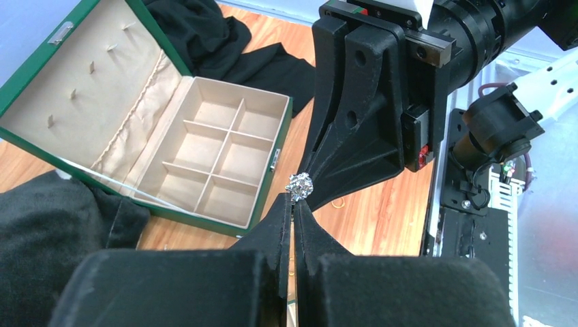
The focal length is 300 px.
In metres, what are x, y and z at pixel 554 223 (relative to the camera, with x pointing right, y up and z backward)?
(0.408, -0.090, -0.455)

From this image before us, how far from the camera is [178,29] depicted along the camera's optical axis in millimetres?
514

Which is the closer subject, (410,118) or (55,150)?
(410,118)

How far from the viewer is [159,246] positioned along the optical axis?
425 millimetres

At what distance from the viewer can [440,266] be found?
0.108ft

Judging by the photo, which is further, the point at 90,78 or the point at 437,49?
the point at 90,78

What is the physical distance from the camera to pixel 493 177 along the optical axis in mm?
487

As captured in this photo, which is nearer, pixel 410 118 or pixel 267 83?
pixel 410 118

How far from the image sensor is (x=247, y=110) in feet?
1.728

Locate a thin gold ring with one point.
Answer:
(339, 201)

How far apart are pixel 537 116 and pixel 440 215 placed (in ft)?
0.612

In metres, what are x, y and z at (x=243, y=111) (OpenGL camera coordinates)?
(-0.089, 0.097, -0.519)

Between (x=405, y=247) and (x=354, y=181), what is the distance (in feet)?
0.937

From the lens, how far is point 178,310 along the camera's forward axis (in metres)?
0.030

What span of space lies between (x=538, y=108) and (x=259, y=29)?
1.695 ft

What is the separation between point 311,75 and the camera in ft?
1.866

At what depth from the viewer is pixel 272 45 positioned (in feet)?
1.883

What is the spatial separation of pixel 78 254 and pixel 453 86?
14.90 inches
